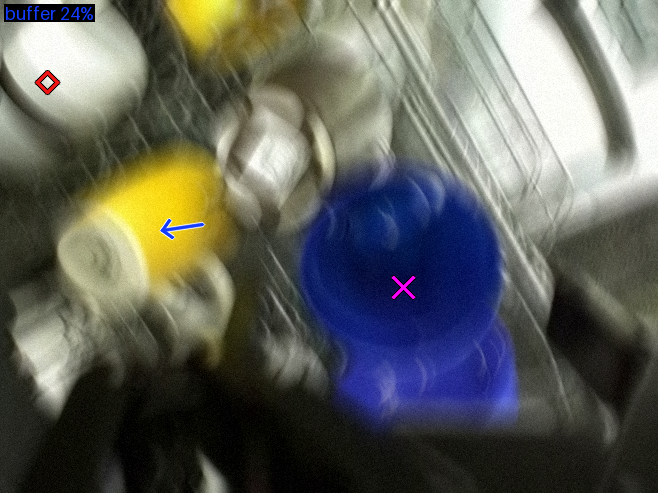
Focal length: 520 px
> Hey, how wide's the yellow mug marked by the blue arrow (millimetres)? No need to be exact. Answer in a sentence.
I'd put it at 103 mm.
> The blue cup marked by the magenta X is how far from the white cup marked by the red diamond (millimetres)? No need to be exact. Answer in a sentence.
They're about 258 mm apart.
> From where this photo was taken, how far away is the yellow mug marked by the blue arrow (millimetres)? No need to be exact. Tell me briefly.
Looks like 290 mm.
